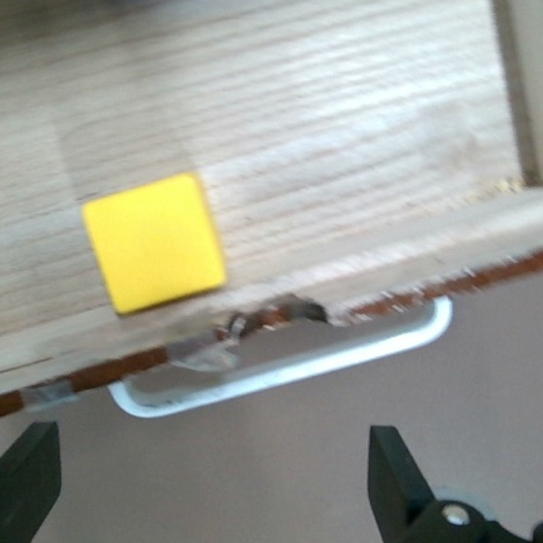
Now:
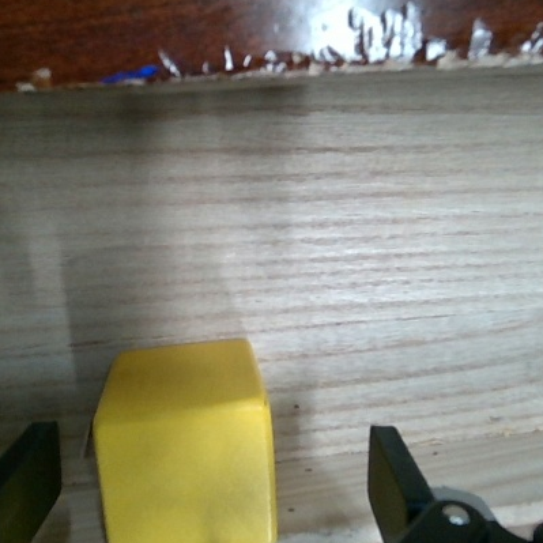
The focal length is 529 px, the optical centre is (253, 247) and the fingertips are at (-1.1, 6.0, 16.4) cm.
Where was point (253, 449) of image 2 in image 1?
[194, 210]
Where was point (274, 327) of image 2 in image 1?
[215, 159]
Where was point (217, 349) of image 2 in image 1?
[174, 177]
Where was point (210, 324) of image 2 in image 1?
[168, 166]
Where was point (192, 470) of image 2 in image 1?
[155, 232]
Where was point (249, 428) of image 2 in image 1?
[188, 194]
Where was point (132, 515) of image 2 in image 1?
[122, 272]
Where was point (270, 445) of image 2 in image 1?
[206, 208]
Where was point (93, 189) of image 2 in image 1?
[67, 84]
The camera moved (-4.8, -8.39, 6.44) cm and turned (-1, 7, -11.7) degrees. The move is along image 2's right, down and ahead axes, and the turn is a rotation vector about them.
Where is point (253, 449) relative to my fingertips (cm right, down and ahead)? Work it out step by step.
Match in image 1: (194, 210)
Lens distortion: small
Without the rotation = (194, 210) rotated by (1, -7, 11.7) degrees = (138, 182)
Parallax in y = 182 - 449 = -267 px
Pixels from centre = 182 - 247 = -65 px
Depth = (focal length · move down - pixels from centre · move ahead) / parallax = (529 · (-8.39) - (-65) · 6.44) / (-267) = (-4438.31 - (-418.6)) / (-267) = -4019.71 / (-267) = 15.1 cm
Right of the camera = (x - centre x) · depth / focal length = (253 - 253) · 15.1 / 529 = 0.0 cm
Down from the camera = (y - centre y) · depth / focal length = (449 - 247) · 15.1 / 529 = 5.8 cm
From the fingertips = (right, down, depth) - fingertips = (0.0, 5.8, 15.1) - (-1.1, 6.0, 16.4) = (1.1, -0.2, -1.3) cm
Between the fingers? yes
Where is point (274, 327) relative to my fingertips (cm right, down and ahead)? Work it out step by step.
Match in image 1: (215, 159)
Lens distortion: small
Without the rotation = (215, 159) rotated by (1, -7, 11.7) degrees = (169, 136)
Parallax in y = 136 - 327 = -191 px
Pixels from centre = 136 - 247 = -111 px
Depth = (focal length · move down - pixels from centre · move ahead) / parallax = (529 · (-8.39) - (-111) · 6.44) / (-191) = (-4438.31 - (-714.84)) / (-191) = -3723.47 / (-191) = 19.5 cm
Right of the camera = (x - centre x) · depth / focal length = (274 - 253) · 19.5 / 529 = 0.8 cm
Down from the camera = (y - centre y) · depth / focal length = (327 - 247) · 19.5 / 529 = 2.9 cm
From the fingertips = (right, down, depth) - fingertips = (0.8, 2.9, 19.5) - (-1.1, 6.0, 16.4) = (1.9, -3.1, 3.1) cm
Between the fingers? no
